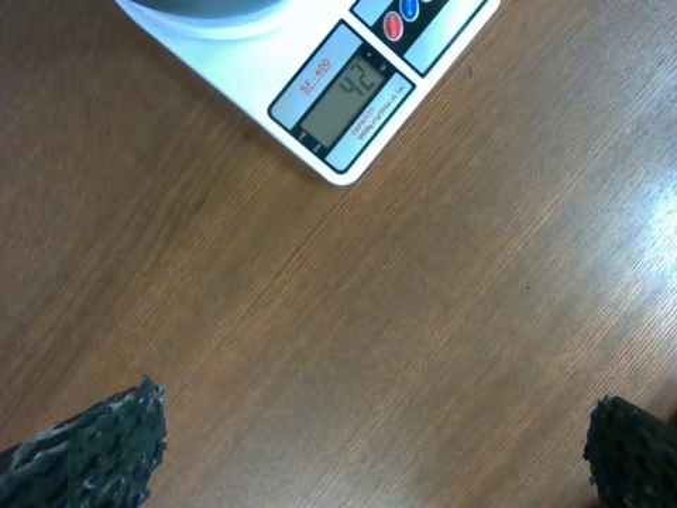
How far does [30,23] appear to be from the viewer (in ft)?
0.945

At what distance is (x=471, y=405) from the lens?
0.914 ft

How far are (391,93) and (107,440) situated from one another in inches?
9.01

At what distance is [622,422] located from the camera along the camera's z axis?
3.26 inches

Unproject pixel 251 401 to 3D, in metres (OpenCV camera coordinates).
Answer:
(-0.052, 0.090, 0.286)

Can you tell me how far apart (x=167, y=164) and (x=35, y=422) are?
175 millimetres

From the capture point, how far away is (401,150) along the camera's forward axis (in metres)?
0.277

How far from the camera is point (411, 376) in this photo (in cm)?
28.0

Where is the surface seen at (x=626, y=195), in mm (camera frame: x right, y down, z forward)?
(181, -37, 269)

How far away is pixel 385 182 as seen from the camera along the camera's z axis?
278 millimetres

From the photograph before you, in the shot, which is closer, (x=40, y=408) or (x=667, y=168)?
(x=667, y=168)

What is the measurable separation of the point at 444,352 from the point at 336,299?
74 mm

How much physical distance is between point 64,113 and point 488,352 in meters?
0.294

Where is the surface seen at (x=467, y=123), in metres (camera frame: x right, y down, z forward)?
(0.079, -0.080, 0.274)

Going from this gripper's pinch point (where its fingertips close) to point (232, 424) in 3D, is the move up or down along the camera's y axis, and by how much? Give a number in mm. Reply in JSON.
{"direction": "down", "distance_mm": 70}

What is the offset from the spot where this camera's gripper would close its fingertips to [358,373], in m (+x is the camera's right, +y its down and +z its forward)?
(0.004, 0.039, 0.187)

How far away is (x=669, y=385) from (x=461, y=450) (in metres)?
0.140

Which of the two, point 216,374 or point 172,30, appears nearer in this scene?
point 172,30

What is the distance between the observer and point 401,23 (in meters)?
0.256

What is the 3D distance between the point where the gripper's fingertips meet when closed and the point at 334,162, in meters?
0.189

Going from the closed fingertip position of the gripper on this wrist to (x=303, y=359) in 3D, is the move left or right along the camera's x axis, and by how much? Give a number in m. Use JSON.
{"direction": "left", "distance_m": 0.029}

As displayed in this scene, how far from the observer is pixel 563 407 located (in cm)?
27.5

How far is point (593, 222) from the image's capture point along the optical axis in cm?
27.1

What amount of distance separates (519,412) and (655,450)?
0.224 m
